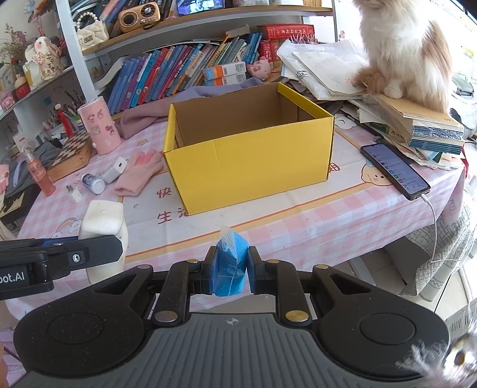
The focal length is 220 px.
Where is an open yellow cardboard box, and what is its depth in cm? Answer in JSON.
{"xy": [247, 167], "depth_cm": 30.3}
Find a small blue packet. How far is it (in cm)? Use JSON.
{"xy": [231, 266], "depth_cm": 12.1}
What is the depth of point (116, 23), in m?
0.507
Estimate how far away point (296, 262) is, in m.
0.340
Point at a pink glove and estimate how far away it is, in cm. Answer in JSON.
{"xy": [139, 172], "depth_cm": 43.7}
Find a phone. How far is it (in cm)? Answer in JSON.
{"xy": [393, 170], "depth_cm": 33.2}
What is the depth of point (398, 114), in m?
0.327
